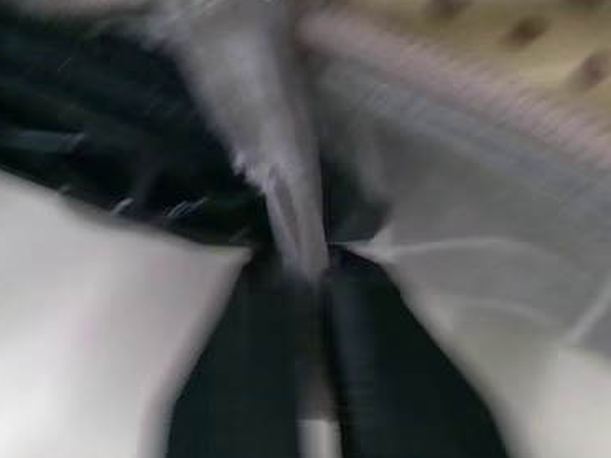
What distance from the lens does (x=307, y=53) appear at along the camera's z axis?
7.2 centimetres

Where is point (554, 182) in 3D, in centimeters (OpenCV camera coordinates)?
(2.7, -0.5, 7.3)

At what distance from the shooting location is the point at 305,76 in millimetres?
75

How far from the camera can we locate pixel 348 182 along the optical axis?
8.9 cm

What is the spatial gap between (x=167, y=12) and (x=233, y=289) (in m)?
0.032

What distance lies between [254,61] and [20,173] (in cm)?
4.2

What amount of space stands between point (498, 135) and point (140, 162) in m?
0.046

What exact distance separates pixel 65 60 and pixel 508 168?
2.24 inches

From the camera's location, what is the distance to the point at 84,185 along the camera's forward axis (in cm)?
9.1

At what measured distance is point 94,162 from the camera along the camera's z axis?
8.9cm

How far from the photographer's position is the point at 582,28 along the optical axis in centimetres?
7.0

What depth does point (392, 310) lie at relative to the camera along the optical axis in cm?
7.3

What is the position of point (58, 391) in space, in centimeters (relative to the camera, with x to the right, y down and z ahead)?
(-5.5, 3.6, 14.1)

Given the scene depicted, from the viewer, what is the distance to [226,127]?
0.254 feet

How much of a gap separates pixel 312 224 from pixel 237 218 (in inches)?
0.70

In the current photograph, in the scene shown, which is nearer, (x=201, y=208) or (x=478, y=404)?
(x=478, y=404)

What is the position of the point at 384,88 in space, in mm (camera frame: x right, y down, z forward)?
(8, -15, 71)

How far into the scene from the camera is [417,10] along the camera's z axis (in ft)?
0.223

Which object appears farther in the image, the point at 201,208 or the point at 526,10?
the point at 201,208
